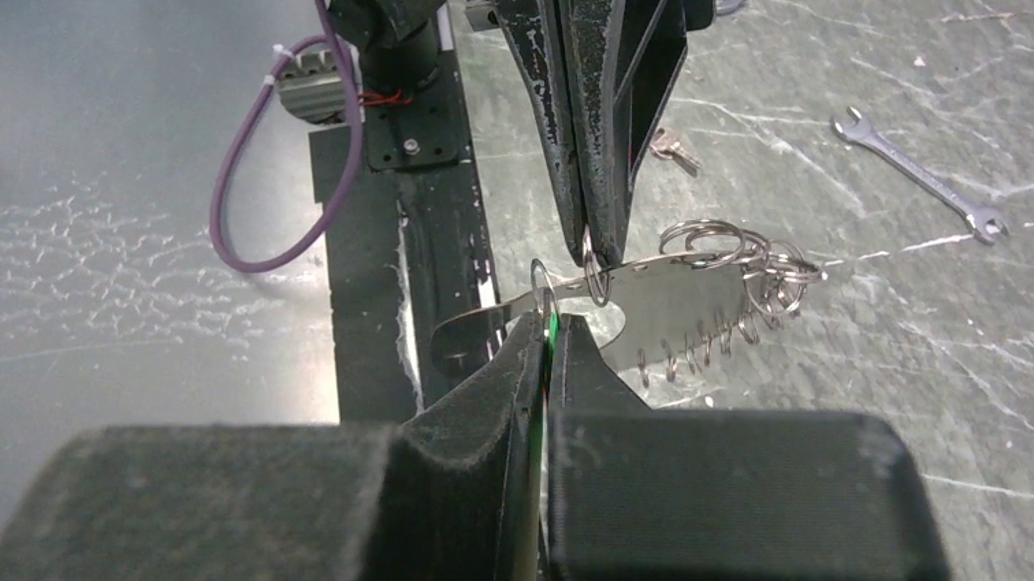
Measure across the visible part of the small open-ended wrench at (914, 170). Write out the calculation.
Actual span ≈ 14.2 cm
Edge pixels: (852, 124), (988, 225)
Apparent span = sqrt((988 - 852)^2 + (225 - 124)^2) = 169 px
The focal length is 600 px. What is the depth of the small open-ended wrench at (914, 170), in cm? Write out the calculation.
Distance = focal length * actual span / apparent span = 600 * 14.2 / 169 = 50.4 cm
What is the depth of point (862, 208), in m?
0.501
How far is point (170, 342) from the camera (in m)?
0.411
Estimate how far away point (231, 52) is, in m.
0.505
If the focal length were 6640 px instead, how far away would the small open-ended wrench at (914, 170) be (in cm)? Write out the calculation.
Distance = focal length * actual span / apparent span = 6640 * 14.2 / 169 = 557.9 cm
